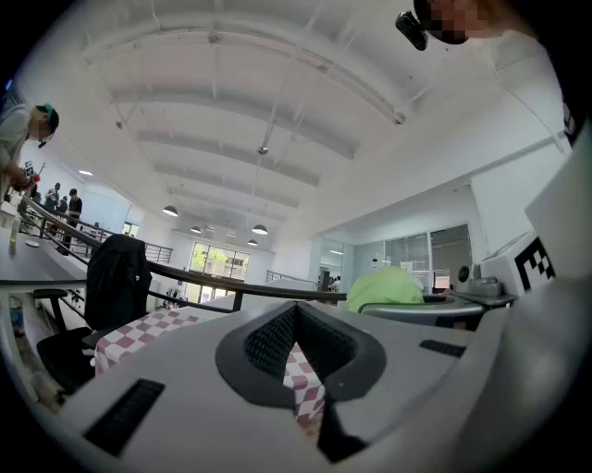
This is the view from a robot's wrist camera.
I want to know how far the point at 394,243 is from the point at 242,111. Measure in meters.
4.46 meters
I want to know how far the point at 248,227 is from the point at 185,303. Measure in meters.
5.85 meters
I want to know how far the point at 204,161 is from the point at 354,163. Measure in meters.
3.86 meters
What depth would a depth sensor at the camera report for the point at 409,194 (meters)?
1.38 meters
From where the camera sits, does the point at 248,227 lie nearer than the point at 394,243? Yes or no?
No
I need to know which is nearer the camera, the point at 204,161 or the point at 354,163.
The point at 354,163
